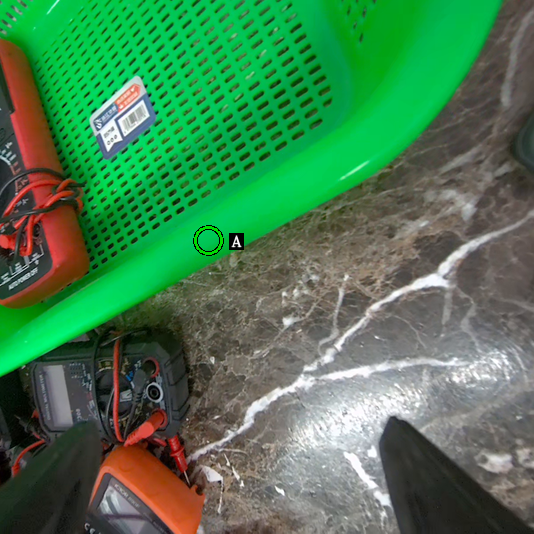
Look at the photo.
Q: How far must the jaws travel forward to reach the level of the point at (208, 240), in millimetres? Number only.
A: 39
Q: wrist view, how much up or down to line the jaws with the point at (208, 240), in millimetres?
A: up 47
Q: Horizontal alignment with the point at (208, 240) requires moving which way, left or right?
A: left
